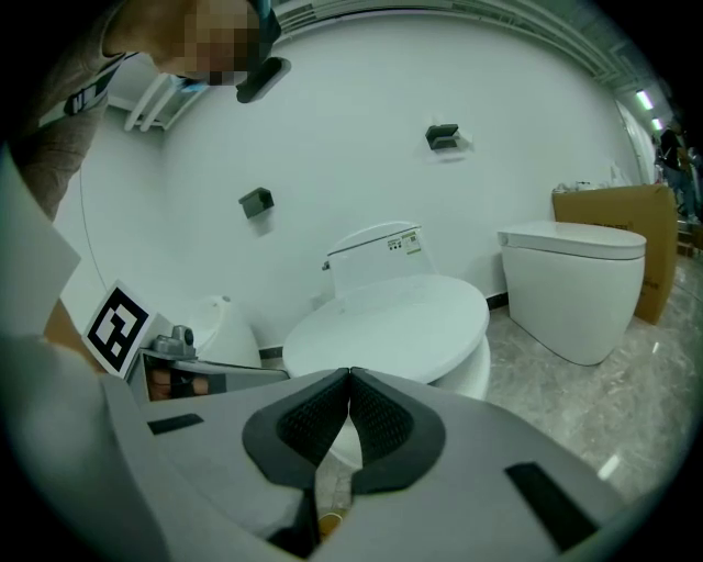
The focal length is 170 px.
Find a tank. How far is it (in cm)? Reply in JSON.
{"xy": [378, 258], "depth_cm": 59.3}
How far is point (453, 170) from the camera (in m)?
0.74
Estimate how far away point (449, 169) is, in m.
0.74
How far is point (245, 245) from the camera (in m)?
1.01
